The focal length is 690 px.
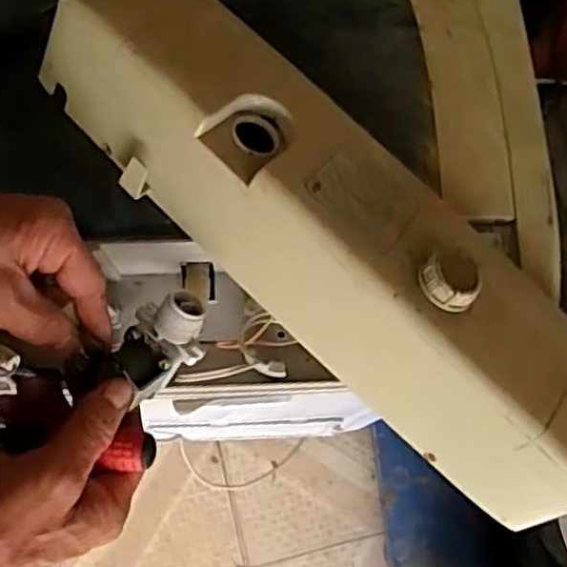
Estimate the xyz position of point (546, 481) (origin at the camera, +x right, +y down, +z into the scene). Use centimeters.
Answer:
(14.4, 10.8, 39.3)

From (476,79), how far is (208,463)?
0.914 m

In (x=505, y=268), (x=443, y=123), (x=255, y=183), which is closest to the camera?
(x=255, y=183)

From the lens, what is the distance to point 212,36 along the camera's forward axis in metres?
0.417

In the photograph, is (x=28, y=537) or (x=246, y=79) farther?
(x=246, y=79)

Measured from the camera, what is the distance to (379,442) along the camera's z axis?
1139 millimetres

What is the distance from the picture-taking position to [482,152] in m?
0.470

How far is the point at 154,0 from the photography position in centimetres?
41.0

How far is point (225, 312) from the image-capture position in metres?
0.508

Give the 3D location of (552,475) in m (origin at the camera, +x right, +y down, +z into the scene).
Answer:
(0.146, 0.103, 0.388)

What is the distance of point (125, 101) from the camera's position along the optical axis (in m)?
0.406

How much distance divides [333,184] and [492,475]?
0.194 meters

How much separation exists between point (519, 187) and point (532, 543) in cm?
71.8

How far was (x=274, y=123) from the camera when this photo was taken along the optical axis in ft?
1.369

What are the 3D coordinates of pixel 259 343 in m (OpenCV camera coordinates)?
(-0.017, 0.041, 0.476)

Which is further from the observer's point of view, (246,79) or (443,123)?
(443,123)

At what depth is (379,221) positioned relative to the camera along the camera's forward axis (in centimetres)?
40.1

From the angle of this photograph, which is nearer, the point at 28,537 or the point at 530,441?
the point at 28,537

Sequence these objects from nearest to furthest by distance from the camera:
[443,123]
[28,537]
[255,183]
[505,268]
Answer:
[28,537]
[255,183]
[505,268]
[443,123]

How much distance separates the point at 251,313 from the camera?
490 mm

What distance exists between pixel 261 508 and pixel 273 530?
0.042m

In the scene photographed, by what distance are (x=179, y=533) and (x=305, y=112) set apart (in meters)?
0.974

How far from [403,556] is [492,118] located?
0.861 metres
